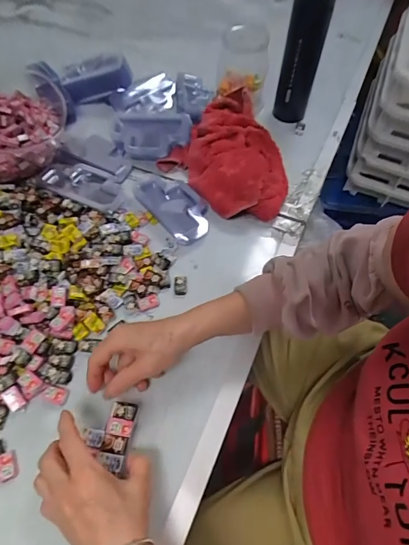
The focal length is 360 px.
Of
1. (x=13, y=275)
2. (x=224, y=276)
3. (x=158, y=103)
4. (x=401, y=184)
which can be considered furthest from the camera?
(x=401, y=184)

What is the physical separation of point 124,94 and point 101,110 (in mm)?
55

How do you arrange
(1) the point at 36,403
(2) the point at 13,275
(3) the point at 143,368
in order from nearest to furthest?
(3) the point at 143,368 < (1) the point at 36,403 < (2) the point at 13,275

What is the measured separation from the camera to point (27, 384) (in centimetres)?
41.8

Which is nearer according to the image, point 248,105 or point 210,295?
point 210,295

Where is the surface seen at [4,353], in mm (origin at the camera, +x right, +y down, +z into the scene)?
(-231, 93, 420)

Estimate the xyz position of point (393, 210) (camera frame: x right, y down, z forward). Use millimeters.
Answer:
(462, -151, 887)

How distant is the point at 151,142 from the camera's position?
0.616 meters

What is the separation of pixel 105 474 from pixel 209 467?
12.3cm

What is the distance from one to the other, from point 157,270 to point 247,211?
0.545ft

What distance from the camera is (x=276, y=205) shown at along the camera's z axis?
56.6cm

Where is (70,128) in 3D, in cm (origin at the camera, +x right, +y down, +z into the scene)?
(-24.6, -26.4, 66.8)

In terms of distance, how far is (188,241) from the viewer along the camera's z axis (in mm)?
531

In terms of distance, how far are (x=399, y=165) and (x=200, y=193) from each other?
0.490 m

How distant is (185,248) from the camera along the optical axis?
0.533 m

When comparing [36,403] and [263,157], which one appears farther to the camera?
[263,157]

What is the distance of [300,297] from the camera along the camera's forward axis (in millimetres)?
385

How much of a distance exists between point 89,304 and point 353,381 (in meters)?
0.342

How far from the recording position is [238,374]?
0.436 meters

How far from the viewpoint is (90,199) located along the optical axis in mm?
557

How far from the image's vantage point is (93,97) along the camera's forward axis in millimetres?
694

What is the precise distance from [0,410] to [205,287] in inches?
11.37

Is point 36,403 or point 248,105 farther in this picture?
point 248,105
